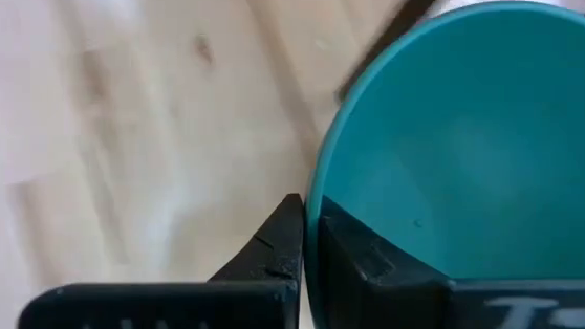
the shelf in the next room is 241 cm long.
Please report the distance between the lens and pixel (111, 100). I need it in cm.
19.4

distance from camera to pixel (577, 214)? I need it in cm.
14.0

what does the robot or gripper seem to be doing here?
it looks like it's gripping a teal bowl by the rim, maybe to pick it up or put it down.

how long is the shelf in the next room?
it's 241 cm long.

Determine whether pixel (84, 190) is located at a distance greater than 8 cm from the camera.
Yes

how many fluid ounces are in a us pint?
16 fluid ounces

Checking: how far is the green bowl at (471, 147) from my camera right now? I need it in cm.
14.0

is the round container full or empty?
looks empty

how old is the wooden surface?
i can't tell its age from a photo.

